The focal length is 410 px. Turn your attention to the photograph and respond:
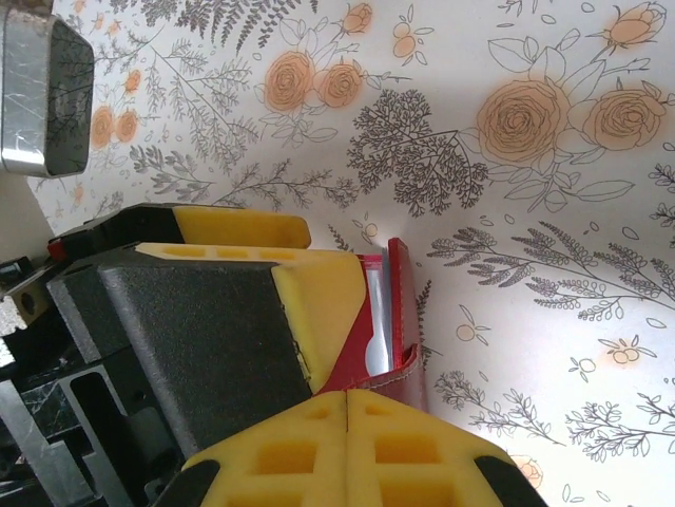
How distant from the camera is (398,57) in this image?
8.93 inches

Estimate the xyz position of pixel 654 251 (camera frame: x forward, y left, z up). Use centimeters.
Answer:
(16.4, -12.6, 0.1)

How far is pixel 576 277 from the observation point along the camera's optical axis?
0.177 meters

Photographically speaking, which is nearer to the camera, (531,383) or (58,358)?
(58,358)

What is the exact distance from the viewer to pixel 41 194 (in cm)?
42.7

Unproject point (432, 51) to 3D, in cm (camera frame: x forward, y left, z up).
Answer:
(21.7, -4.9, 10.7)

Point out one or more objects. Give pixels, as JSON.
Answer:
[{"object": "red card holder", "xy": [399, 317]}]

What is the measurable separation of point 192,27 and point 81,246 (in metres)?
0.258

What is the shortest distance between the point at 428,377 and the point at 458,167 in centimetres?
10.7

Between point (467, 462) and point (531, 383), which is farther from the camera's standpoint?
point (531, 383)

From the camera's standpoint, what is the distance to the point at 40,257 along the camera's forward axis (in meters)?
0.130

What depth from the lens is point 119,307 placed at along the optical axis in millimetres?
86

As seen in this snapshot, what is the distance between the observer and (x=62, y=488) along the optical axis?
0.339 ft

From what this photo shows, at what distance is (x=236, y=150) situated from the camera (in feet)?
0.938

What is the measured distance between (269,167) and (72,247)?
0.509 ft

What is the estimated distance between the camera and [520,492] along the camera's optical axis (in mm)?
54

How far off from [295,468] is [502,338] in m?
0.145

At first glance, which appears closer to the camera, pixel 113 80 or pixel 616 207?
pixel 616 207
